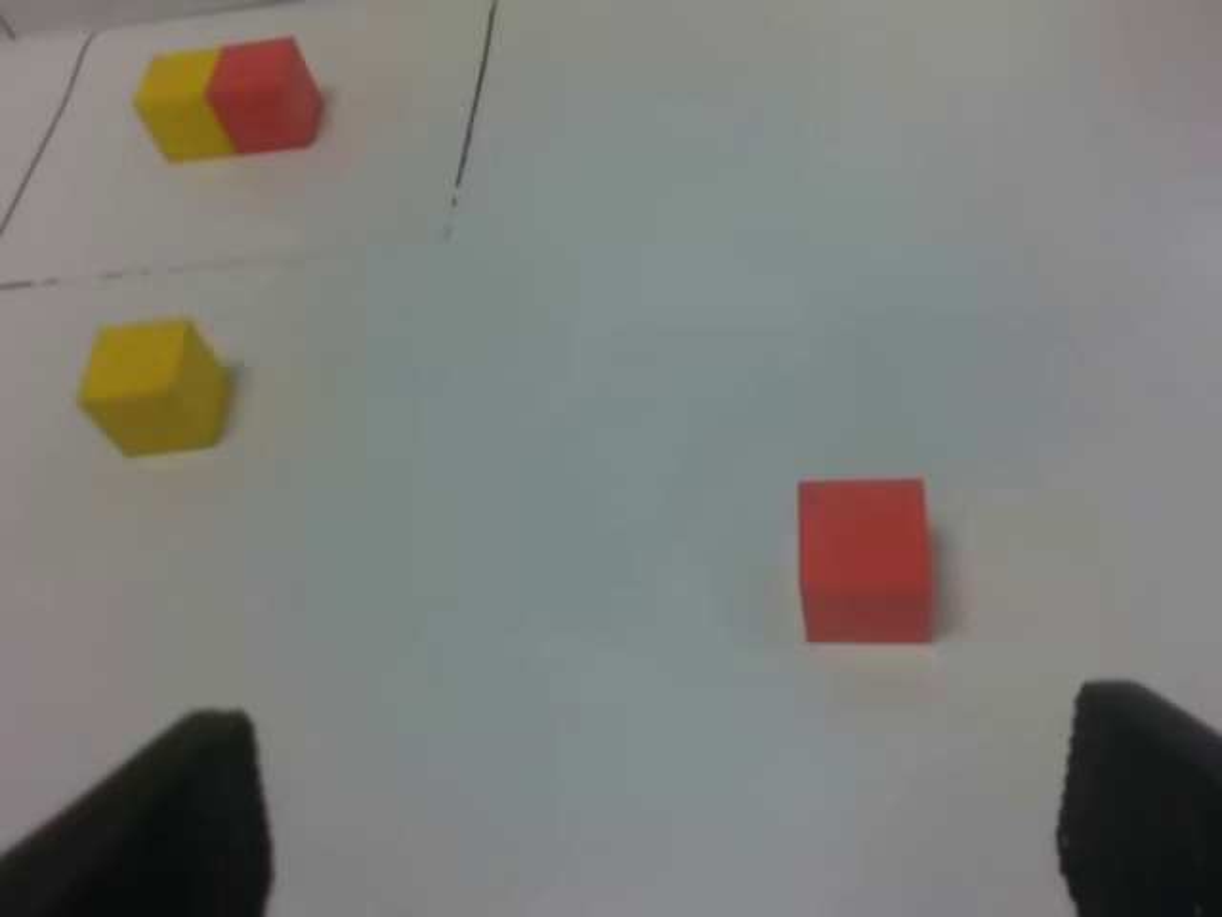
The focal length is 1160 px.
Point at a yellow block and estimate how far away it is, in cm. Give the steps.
Position in the image: (155, 388)
Edge pixels: (78, 396), (232, 379)
Span in the image = √((232 - 78)² + (396 - 379)²) = 155 px
Actual span ≈ 6.2 cm
Distance = focal length × actual span / span in the image = 1160 × 6.2 / 155 = 46.4 cm
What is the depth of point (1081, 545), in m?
0.395
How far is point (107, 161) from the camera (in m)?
0.624
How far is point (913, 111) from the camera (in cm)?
54.9
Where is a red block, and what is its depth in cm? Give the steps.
Position in the image: (863, 558)
Edge pixels: (865, 480), (865, 642)
Span in the image = 642 - 480 = 162 px
Actual span ≈ 5.3 cm
Distance = focal length × actual span / span in the image = 1160 × 5.3 / 162 = 38.0 cm
